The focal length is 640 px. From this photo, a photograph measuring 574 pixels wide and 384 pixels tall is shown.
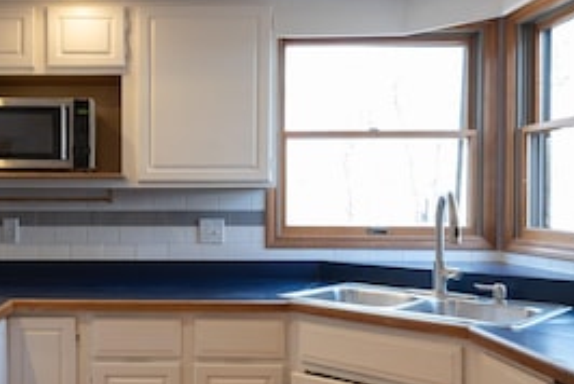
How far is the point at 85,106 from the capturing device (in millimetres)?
2493

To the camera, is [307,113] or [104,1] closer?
[104,1]

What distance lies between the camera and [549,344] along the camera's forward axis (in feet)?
5.88

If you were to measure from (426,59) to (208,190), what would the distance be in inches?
44.3

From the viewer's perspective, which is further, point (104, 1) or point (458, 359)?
point (104, 1)

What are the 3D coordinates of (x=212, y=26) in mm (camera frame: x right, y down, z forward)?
(-317, -680, 2648)

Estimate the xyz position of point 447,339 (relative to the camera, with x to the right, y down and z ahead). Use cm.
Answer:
(45, 44, 204)

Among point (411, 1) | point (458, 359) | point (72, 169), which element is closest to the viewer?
point (458, 359)

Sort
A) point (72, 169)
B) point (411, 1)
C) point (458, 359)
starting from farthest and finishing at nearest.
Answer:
point (411, 1)
point (72, 169)
point (458, 359)

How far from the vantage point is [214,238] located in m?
2.88

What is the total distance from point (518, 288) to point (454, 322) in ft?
1.76

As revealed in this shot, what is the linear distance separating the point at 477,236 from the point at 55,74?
194 centimetres

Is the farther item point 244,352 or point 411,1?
point 411,1

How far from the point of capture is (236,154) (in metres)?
2.66

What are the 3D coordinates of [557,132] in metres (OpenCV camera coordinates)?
(1.00, -0.23, 2.79)

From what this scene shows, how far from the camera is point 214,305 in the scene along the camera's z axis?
2.28 meters

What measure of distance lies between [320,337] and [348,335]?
0.36ft

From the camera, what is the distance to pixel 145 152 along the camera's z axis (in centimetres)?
258

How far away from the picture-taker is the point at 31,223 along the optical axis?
2.73m

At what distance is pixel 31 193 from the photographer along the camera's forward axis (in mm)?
2692

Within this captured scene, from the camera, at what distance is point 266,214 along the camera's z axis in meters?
2.93

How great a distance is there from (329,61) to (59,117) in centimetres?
127

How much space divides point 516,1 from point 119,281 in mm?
1907
